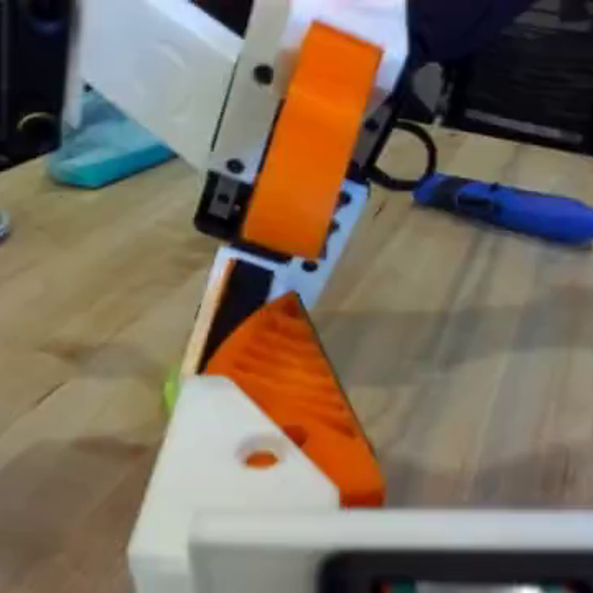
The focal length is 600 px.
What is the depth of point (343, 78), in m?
0.145
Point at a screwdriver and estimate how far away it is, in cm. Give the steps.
Location: (549, 216)
Edge pixels: (512, 229), (519, 190)
Size in the image = √((519 − 512)² + (229 − 190)²) = 40 px
Physical size ≈ 4.2 cm
Depth = focal length × physical size / size in the image = 600 × 4.2 / 40 = 63.0 cm
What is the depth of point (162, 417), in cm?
39.6
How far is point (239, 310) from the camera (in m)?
0.247
